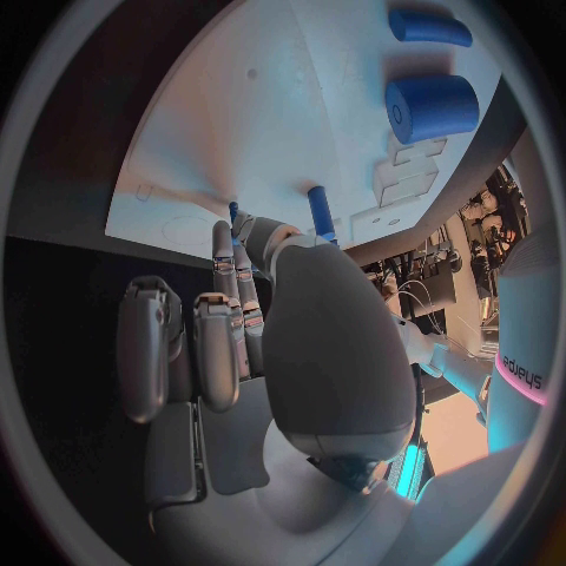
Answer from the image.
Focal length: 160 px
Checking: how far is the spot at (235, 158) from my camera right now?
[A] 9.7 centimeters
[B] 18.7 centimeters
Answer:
[A] 9.7 centimeters
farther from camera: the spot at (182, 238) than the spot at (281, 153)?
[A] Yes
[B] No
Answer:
[A] Yes
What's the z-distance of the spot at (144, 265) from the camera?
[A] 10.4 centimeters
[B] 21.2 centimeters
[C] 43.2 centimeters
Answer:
[B] 21.2 centimeters
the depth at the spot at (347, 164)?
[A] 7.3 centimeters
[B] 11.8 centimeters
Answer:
[B] 11.8 centimeters
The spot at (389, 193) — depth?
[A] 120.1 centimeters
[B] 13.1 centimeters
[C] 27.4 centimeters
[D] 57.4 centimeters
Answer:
[B] 13.1 centimeters
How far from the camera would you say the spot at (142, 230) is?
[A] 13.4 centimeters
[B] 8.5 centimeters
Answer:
[A] 13.4 centimeters
